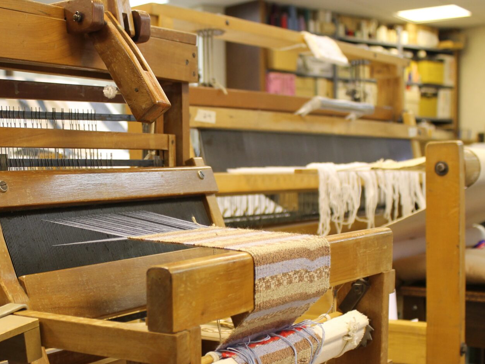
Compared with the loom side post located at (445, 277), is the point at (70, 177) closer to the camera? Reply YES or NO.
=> YES.
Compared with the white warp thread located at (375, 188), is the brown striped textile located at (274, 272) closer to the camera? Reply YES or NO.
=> YES.
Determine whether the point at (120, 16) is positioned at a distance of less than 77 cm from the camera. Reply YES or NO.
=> NO.
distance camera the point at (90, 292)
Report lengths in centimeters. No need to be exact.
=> Approx. 159 cm.
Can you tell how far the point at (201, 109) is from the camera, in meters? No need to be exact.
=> Approx. 2.91 m.
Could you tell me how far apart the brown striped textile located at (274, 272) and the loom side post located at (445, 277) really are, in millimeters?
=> Approx. 837 mm.
